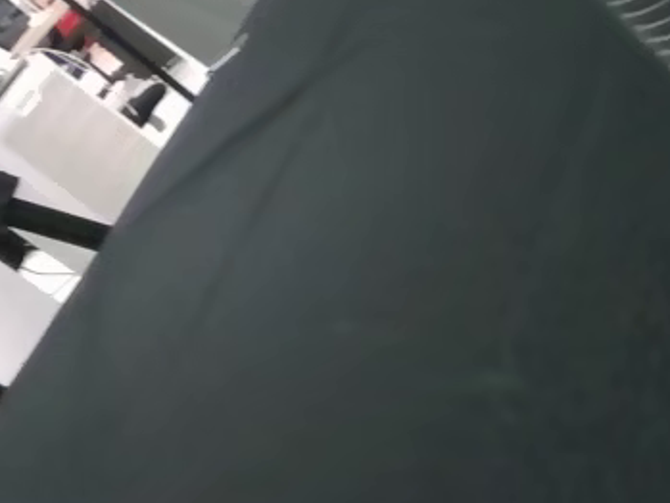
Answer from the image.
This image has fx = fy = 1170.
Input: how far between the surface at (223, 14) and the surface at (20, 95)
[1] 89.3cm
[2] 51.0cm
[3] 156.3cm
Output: 2
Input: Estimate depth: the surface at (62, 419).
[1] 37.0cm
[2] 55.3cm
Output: 2
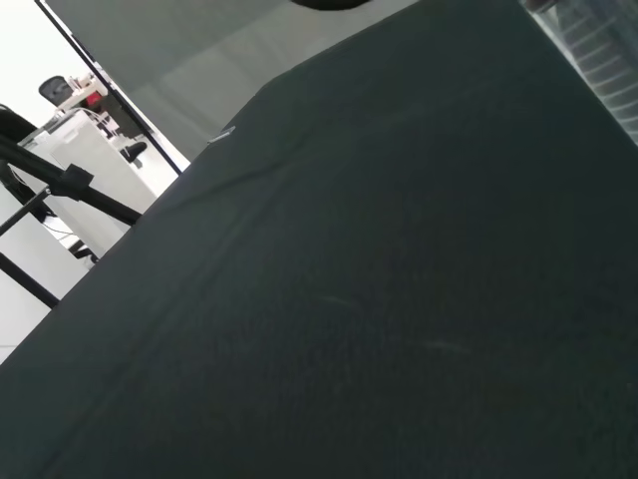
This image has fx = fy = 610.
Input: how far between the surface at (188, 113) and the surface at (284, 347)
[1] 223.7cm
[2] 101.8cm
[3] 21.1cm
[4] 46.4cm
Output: 1
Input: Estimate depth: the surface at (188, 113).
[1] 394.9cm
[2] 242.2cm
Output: 2
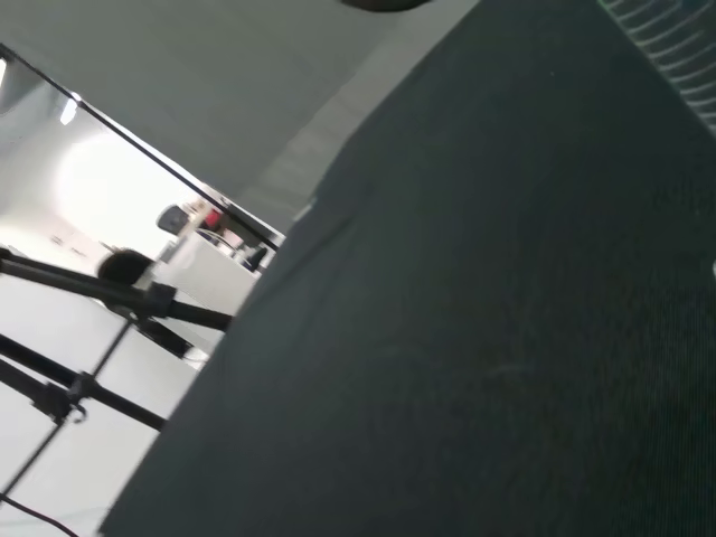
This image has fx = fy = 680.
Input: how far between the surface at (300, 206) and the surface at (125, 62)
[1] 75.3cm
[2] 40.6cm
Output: 1
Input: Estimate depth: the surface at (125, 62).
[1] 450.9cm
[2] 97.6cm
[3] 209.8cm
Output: 3
